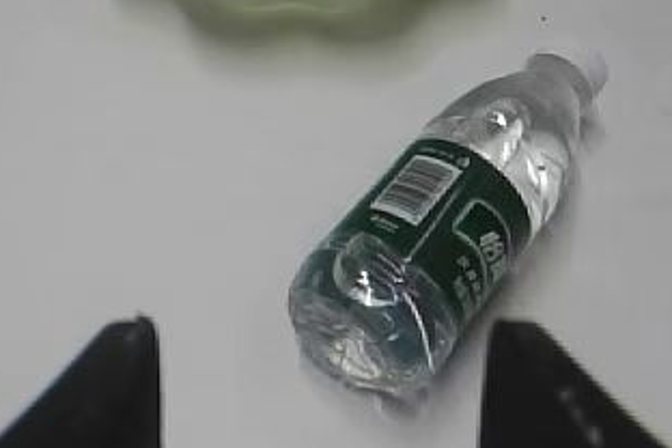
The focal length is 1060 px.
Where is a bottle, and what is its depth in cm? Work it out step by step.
Location: (403, 274)
Edge pixels: (394, 164), (518, 255)
Size in the image = √((518 - 394)² + (255 - 164)²) = 154 px
True size ≈ 5.5 cm
Depth = focal length × true size / size in the image = 1060 × 5.5 / 154 = 37.9 cm
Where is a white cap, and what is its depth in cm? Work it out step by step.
Location: (584, 70)
Edge pixels: (551, 44), (600, 89)
Size in the image = √((600 - 551)² + (89 - 44)²) = 67 px
True size ≈ 2.9 cm
Depth = focal length × true size / size in the image = 1060 × 2.9 / 67 = 45.9 cm
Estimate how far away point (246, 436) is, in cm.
37.4
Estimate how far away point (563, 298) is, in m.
0.411
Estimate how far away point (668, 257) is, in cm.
42.4
